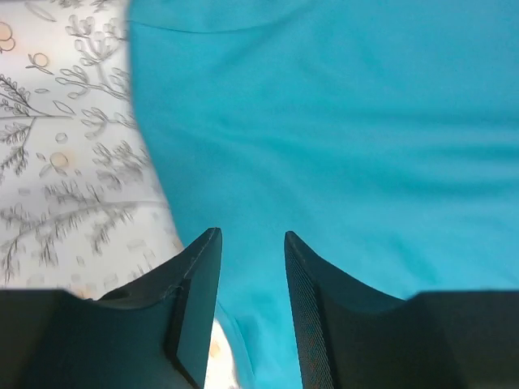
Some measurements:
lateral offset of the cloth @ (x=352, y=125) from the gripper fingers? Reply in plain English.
Should be 62 millimeters right.
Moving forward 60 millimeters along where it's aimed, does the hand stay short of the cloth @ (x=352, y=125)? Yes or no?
Yes
